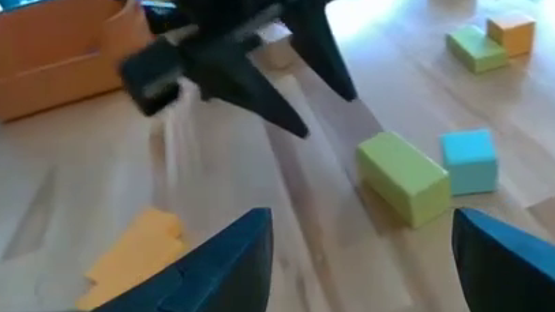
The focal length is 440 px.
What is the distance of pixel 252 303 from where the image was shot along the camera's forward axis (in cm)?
8.8

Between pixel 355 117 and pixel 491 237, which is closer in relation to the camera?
pixel 491 237

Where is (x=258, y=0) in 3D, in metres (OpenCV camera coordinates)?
(-0.011, -0.099, 0.282)

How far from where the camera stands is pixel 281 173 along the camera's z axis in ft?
1.094

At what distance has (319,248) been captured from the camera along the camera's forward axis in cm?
27.2

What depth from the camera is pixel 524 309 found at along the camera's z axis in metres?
0.070

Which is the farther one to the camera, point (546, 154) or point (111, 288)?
point (546, 154)

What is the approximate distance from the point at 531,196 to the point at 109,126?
37.8 cm

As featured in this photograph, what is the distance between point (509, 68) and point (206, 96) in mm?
254

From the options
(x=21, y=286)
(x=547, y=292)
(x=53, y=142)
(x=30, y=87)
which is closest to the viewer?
(x=547, y=292)

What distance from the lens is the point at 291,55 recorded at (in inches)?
17.99

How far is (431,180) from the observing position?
24.8cm

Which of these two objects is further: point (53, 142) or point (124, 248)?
point (53, 142)

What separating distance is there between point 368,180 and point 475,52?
0.554ft

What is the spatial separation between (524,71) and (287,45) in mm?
224

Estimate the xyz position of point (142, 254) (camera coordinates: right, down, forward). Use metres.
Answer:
(-0.077, 0.057, 0.268)

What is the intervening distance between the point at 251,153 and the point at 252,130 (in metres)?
0.032

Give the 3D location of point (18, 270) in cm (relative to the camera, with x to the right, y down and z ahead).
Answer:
(-17.8, 7.9, 32.8)

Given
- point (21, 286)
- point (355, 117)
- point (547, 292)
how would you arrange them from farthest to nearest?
point (355, 117) > point (21, 286) > point (547, 292)

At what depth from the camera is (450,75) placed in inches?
14.78

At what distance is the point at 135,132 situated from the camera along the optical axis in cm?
43.0

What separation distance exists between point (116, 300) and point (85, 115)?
458 millimetres

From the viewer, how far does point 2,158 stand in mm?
456
